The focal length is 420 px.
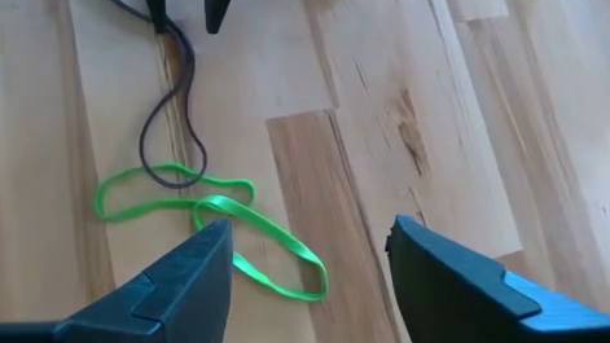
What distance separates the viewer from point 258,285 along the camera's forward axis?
0.682ft

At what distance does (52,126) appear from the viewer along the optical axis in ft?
0.640

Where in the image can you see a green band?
(268, 241)

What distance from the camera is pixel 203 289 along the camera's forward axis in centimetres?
7.5

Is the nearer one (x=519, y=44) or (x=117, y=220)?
(x=117, y=220)

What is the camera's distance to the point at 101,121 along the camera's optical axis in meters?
0.202

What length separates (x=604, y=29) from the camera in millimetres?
298

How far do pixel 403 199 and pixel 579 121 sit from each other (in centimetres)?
13.7

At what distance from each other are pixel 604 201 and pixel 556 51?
10.0 cm

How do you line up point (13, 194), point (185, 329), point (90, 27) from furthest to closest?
point (90, 27) → point (13, 194) → point (185, 329)

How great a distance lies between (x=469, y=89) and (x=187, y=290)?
23.8cm

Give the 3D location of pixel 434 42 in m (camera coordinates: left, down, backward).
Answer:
(-0.079, -0.079, -0.261)

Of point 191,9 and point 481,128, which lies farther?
point 481,128

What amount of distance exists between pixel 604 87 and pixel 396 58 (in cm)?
14.8

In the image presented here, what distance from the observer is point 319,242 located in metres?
0.220

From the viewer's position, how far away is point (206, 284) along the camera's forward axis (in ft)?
0.251

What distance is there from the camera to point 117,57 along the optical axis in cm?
20.9

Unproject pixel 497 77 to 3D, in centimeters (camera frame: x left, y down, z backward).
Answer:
(-11.9, -5.9, -26.8)
